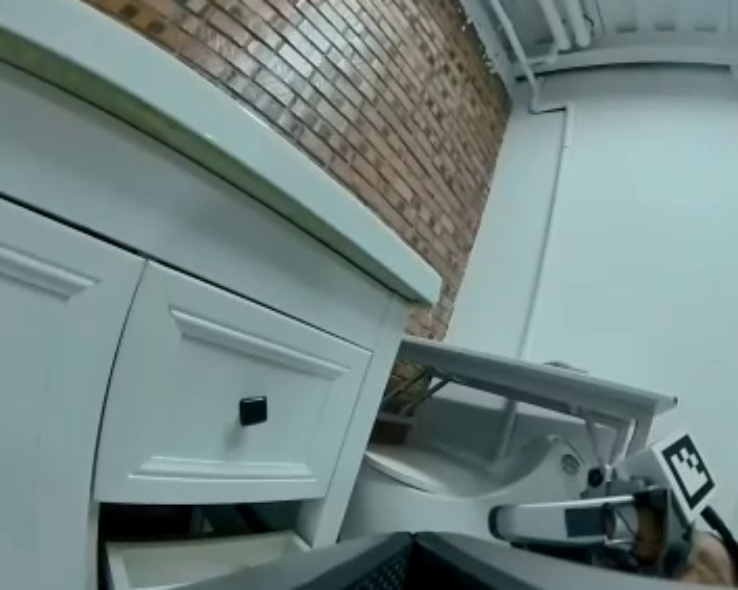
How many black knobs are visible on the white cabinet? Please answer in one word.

One.

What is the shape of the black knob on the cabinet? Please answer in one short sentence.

The knob is roughly square.

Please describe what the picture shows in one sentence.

The picture shows a tilted view of a white cabinet with drawers beside a brick-patterned wall, with a black-and-white square marker and part of a person's hand at the lower right.

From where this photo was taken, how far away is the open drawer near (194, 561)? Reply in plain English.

Seen from the camera, the open drawer near (194, 561) lies at a depth of 28.4cm.

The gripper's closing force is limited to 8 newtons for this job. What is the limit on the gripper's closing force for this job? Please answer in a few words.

8 newtons.

